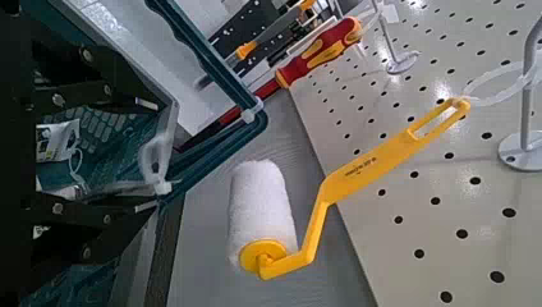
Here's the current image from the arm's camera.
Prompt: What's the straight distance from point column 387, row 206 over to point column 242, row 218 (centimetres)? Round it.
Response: about 12 centimetres

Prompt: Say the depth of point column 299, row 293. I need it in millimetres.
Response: about 250 millimetres

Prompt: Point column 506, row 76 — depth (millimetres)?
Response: about 228 millimetres

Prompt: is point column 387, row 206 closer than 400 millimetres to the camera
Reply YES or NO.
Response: YES

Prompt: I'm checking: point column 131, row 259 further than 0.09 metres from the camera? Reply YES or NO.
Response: YES

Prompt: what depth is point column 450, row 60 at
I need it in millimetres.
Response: about 276 millimetres

